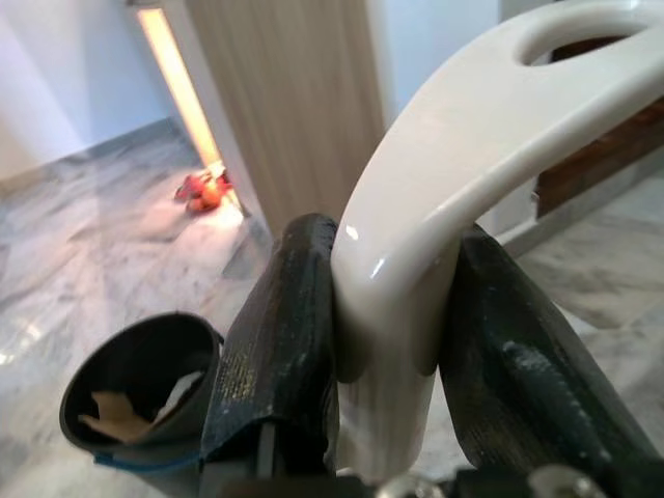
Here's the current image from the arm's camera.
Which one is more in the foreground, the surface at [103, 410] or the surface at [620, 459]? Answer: the surface at [620, 459]
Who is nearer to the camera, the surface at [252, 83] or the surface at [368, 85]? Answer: the surface at [252, 83]
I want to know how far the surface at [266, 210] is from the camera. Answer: approximately 48.4 inches
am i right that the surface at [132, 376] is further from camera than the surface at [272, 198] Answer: no
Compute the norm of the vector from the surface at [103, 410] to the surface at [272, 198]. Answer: approximately 26.4 inches
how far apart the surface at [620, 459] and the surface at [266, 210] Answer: approximately 47.1 inches
